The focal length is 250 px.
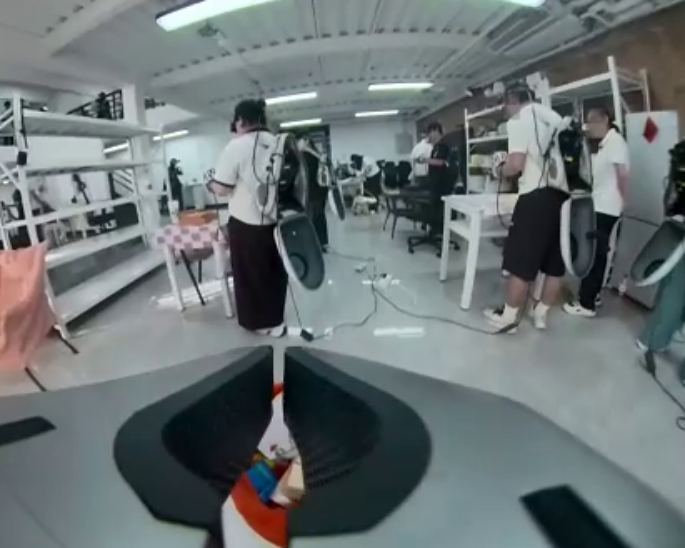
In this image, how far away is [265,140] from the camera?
1.182m

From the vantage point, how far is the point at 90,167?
56.03 inches

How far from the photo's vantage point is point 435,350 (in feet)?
4.935

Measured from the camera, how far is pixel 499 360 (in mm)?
1385

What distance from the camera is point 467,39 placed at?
2.344 metres

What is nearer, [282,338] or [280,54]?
[282,338]

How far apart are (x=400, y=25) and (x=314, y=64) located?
1434 millimetres

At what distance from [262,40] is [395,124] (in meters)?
3.457

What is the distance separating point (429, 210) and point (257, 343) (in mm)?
2278

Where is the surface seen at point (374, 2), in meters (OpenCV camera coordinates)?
(0.490, -2.625, 1.641)

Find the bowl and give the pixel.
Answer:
(252, 518)

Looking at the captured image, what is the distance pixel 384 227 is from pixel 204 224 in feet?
9.373

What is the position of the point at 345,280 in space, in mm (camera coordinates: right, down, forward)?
(32, 63, 2347)

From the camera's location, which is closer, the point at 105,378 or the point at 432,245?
the point at 105,378

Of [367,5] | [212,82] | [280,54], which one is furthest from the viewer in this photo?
[212,82]

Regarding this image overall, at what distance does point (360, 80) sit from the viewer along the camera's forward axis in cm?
376.9

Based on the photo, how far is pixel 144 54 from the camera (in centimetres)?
154.9

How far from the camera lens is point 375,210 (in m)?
4.975
